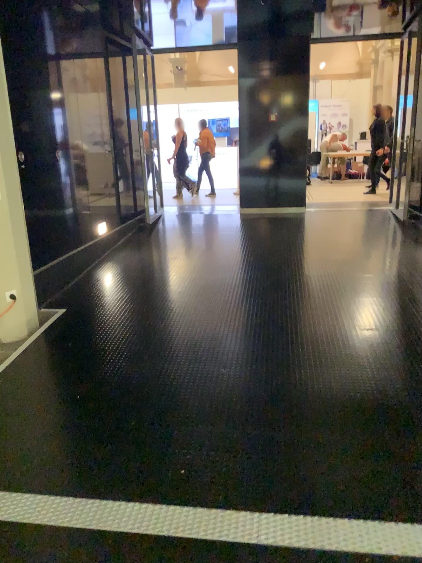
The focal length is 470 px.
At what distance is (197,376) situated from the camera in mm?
2992

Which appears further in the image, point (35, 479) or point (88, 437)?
point (88, 437)

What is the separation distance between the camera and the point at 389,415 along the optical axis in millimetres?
2525

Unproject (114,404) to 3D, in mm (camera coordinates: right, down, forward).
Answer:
(-569, 727, 2725)

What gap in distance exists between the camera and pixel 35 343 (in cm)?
349

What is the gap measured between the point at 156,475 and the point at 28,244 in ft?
10.7

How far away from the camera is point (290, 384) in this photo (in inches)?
112

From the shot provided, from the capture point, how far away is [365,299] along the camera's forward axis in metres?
4.10

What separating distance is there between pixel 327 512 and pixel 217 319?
79.9 inches

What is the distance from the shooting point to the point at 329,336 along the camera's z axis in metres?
3.44

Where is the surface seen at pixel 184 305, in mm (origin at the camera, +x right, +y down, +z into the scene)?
(-241, 228, 4129)

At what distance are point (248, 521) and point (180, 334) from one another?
5.96 feet

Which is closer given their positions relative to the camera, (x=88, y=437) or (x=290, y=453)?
(x=290, y=453)

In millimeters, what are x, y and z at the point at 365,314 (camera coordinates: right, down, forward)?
(1241, 281, 3795)

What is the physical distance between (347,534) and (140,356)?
1.84 m

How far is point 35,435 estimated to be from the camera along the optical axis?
2.48 meters

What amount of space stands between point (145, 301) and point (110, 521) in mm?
2470

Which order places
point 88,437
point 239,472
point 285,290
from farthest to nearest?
point 285,290
point 88,437
point 239,472

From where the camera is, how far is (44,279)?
15.3 feet

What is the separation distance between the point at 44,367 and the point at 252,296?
191 cm

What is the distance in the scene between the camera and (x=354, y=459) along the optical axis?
7.31 feet

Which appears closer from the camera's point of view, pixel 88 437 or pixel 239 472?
pixel 239 472

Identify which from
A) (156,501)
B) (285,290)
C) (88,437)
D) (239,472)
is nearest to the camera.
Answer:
(156,501)
